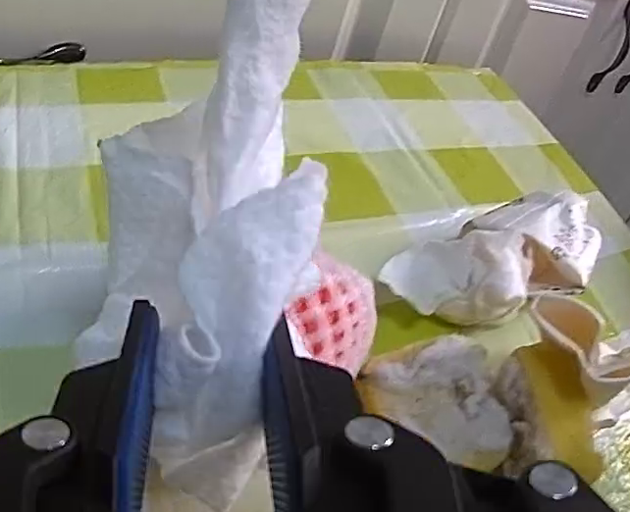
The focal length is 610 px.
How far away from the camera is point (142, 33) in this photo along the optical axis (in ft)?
1.326

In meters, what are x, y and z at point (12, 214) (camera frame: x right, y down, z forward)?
(-0.151, -0.018, 0.277)

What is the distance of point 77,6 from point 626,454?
43.9 cm

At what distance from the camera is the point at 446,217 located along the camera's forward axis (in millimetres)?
366

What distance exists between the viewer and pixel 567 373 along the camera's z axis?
0.236 m

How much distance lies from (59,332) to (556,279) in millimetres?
246

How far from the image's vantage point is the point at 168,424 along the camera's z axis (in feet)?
0.405

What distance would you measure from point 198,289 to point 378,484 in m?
0.060

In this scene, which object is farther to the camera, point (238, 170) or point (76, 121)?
point (76, 121)

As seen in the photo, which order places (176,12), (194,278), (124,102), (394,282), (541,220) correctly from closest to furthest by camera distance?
(194,278) → (394,282) → (541,220) → (124,102) → (176,12)

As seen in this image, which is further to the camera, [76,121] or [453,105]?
[453,105]

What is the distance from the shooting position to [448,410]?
0.241 metres

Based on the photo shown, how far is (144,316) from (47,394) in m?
0.137

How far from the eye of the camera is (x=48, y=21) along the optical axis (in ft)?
1.200

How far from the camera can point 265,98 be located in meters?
0.129

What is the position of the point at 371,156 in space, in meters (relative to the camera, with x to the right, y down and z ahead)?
(0.037, -0.063, 0.387)

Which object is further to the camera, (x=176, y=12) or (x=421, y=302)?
(x=176, y=12)

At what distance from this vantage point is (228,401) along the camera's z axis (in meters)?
0.120

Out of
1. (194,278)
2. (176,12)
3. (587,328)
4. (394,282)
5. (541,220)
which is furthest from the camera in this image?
(176,12)

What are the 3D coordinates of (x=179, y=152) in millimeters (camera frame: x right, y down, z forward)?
(-30, -23, 133)

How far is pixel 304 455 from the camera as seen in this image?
84 millimetres

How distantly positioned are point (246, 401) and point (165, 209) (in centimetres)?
4.6

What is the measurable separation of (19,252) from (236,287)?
186 millimetres
